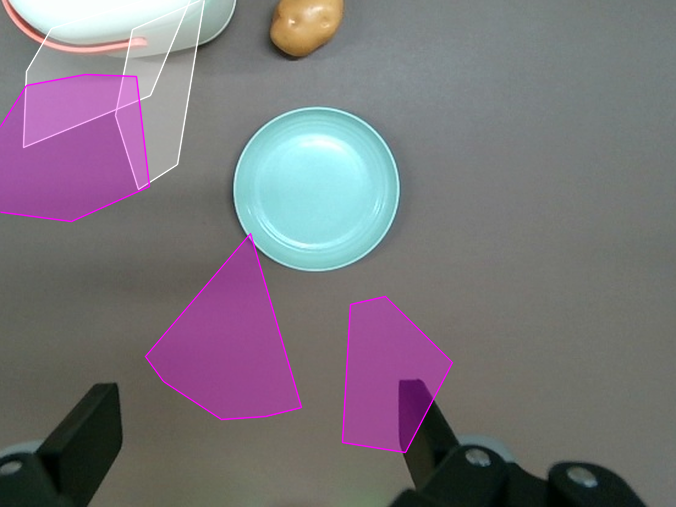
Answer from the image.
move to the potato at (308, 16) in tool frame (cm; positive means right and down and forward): 2.3, -21.8, 37.4
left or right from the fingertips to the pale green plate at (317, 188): right
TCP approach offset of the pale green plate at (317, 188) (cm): 42.8
